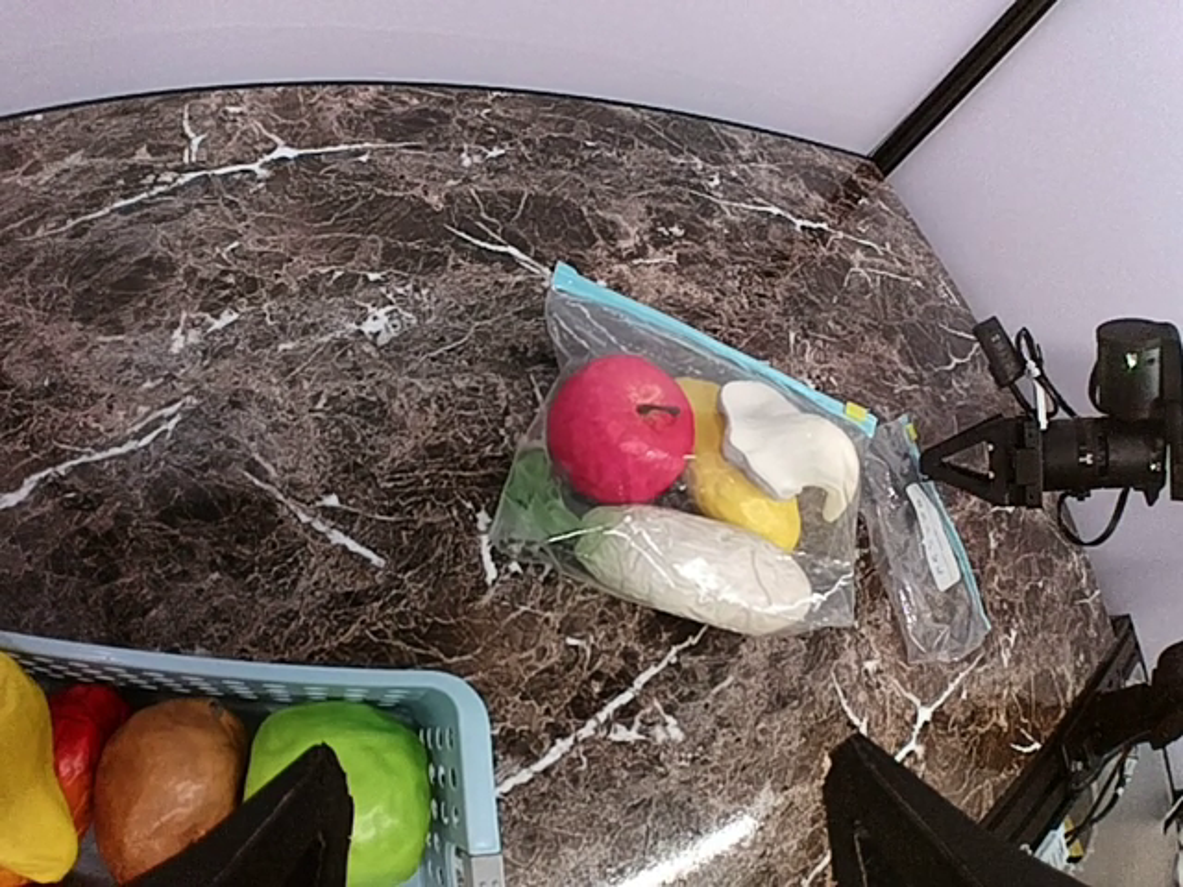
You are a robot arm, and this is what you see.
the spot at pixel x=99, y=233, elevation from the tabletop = 0.0 inches
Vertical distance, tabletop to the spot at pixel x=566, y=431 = 1.8 inches
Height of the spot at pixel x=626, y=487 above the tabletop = 1.8 inches
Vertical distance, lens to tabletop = 11.9 inches
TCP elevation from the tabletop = 8.0 inches
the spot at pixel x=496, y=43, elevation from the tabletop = 1.2 inches
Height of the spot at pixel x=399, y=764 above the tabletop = 2.7 inches
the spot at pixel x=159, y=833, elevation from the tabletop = 2.6 inches
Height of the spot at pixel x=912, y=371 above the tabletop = 0.0 inches
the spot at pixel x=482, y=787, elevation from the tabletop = 3.3 inches
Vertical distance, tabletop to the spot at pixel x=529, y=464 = 1.0 inches
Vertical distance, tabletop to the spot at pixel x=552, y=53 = 1.1 inches
